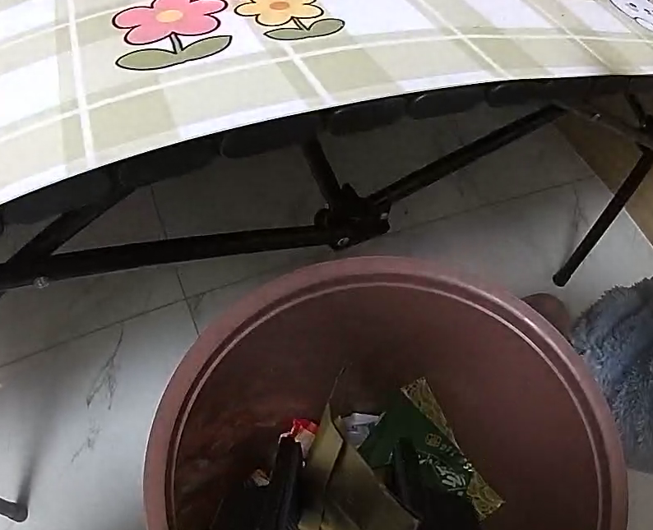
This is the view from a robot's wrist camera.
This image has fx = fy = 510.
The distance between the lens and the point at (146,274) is 67.5 cm.
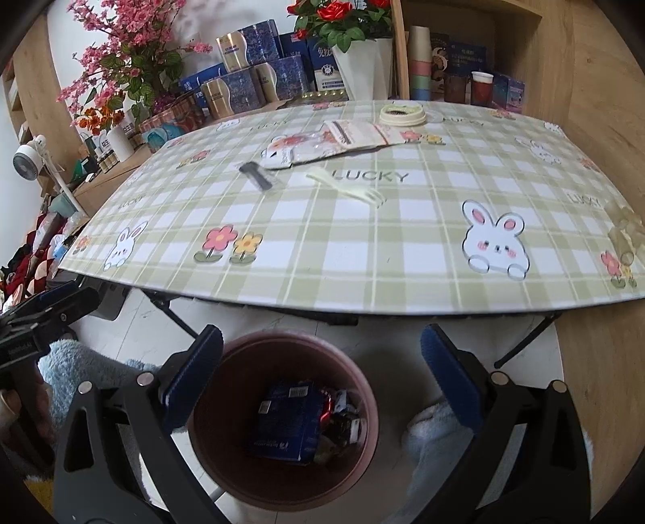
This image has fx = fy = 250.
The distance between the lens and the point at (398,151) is 31.5 cm.
